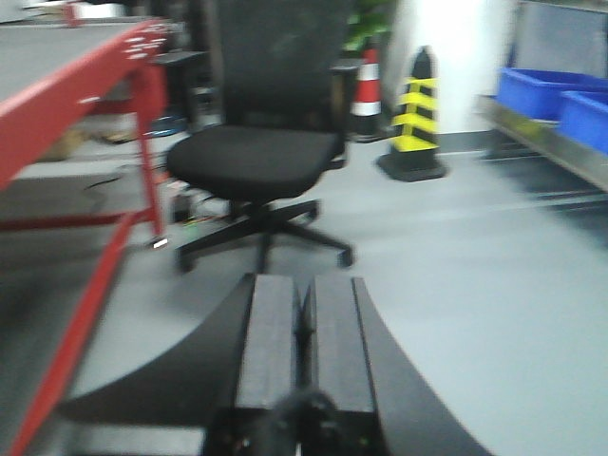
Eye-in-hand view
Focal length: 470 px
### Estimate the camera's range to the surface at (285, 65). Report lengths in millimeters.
Estimated at 1745 millimeters.

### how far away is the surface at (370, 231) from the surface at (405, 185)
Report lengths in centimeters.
Around 49.7 centimeters.

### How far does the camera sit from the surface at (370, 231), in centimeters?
Close to 189.2 centimeters.

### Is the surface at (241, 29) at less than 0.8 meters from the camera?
No.

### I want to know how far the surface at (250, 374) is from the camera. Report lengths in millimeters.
It's 84 millimeters away.

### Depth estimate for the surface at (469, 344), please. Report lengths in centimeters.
Looks like 135.6 centimeters.

